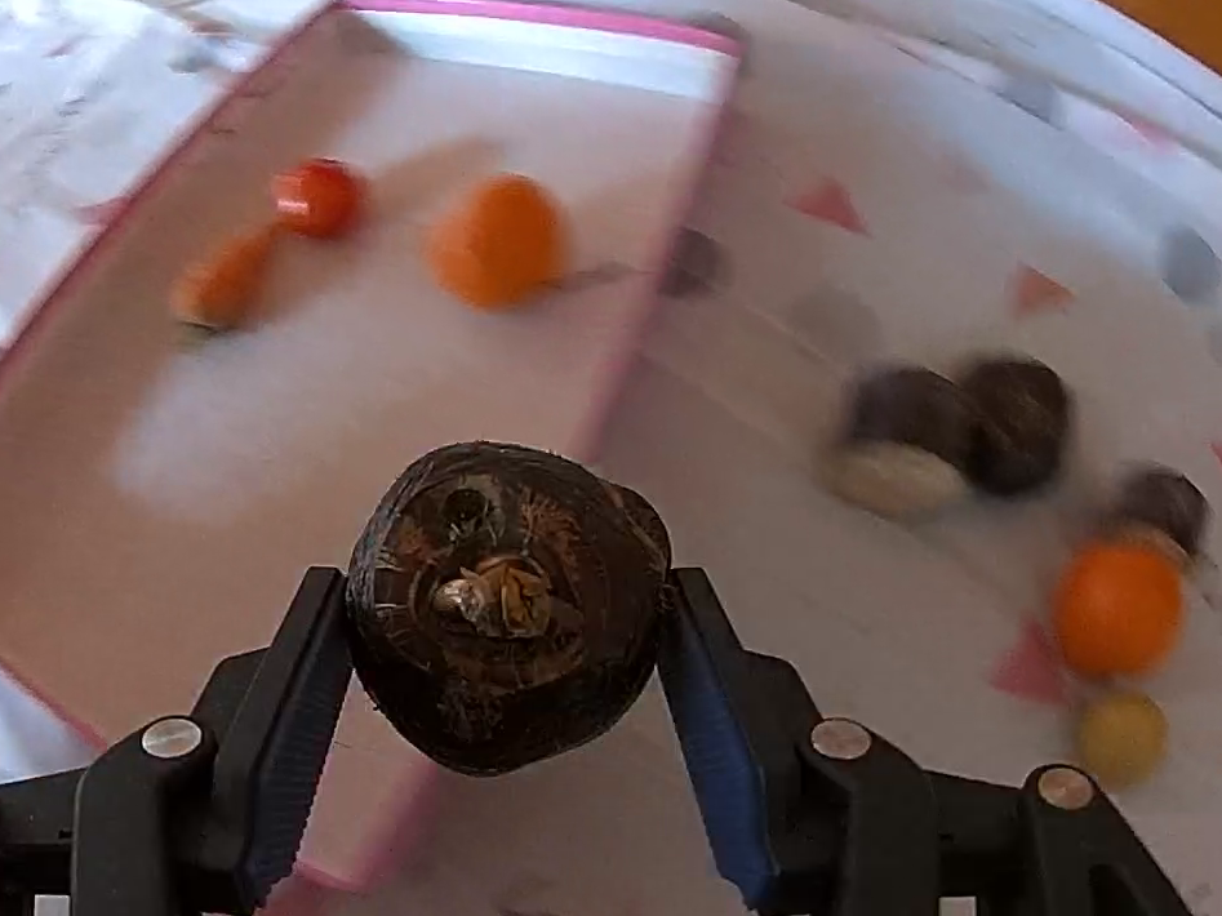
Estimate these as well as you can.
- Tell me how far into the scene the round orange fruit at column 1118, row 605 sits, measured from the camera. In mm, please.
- 147 mm
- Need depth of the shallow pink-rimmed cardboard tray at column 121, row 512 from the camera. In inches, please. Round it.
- 9 in
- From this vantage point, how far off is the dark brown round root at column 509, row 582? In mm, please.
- 98 mm
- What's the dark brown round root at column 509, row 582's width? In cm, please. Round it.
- 4 cm
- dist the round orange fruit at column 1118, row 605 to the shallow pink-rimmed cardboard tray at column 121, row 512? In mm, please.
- 276 mm
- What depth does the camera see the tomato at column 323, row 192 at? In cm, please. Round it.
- 26 cm
